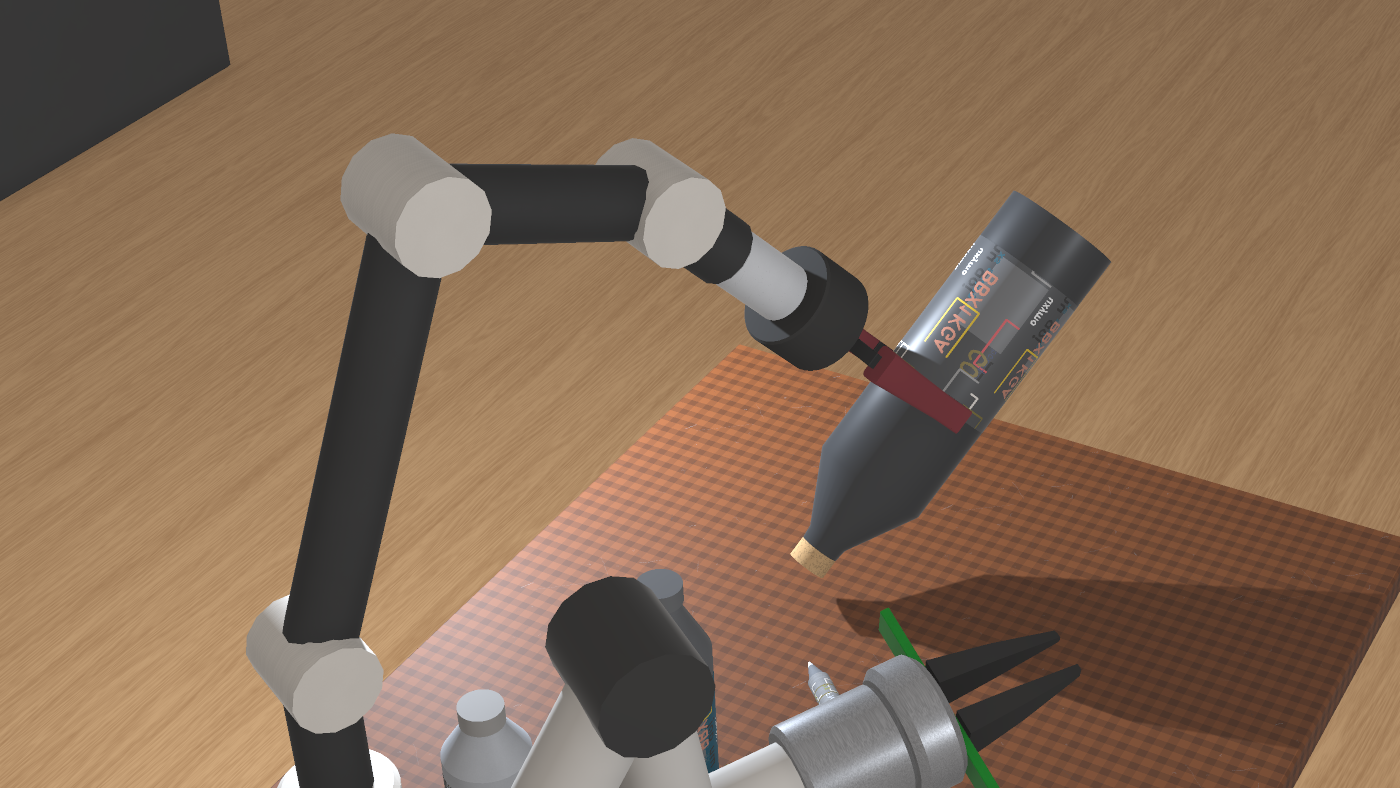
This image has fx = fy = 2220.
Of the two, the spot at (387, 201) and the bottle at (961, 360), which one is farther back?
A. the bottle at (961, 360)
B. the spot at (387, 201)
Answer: A.
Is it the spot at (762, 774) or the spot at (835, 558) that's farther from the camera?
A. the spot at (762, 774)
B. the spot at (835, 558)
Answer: B.
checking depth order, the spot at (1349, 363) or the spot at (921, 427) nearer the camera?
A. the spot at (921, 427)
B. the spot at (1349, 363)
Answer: A.
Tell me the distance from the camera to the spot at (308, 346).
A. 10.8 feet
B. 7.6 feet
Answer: A.
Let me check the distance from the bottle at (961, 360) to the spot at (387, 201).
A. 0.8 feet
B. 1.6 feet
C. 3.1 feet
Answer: B.
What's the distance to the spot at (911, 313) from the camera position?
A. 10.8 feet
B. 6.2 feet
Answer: A.
